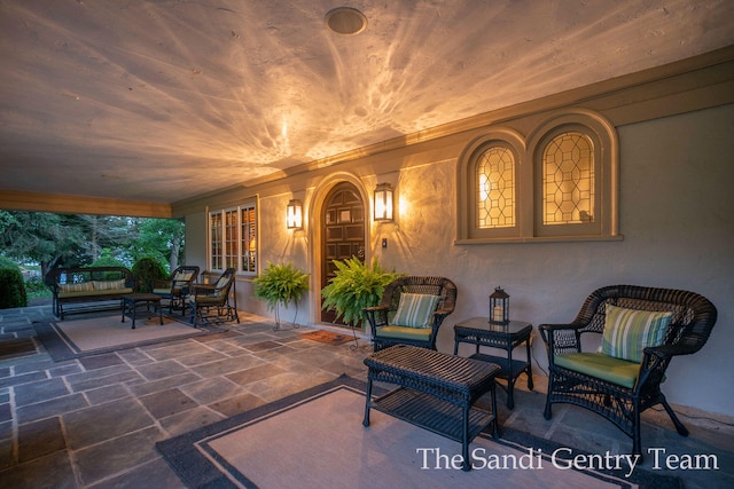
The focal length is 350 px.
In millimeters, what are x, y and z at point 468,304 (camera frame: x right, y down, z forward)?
(1113, 654, 3844)

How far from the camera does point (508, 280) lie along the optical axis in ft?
11.7

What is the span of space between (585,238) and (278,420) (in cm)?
293

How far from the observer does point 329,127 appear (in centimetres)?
401

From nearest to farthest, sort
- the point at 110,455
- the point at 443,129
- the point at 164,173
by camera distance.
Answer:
the point at 110,455, the point at 443,129, the point at 164,173

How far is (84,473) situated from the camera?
1914 mm

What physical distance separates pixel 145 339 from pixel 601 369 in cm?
530

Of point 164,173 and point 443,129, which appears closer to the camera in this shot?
point 443,129

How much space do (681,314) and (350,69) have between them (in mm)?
2992

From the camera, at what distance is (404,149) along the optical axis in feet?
14.5

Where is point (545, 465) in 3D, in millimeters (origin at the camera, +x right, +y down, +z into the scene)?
(1008, 1251, 1980)

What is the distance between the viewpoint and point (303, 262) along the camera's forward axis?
571 centimetres

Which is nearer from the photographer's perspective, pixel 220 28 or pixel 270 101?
pixel 220 28

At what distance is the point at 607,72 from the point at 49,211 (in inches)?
409

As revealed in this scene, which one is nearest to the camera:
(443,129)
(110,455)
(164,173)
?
(110,455)

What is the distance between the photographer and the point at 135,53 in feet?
7.97

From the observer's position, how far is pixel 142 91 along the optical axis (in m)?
3.02

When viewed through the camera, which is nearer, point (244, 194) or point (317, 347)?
point (317, 347)

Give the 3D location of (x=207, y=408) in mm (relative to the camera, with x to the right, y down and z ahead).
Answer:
(-1234, 1265, 2703)

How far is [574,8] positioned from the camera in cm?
205

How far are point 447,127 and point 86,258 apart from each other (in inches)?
615

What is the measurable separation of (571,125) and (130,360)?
5.20 m

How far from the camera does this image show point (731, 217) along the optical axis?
2518 mm
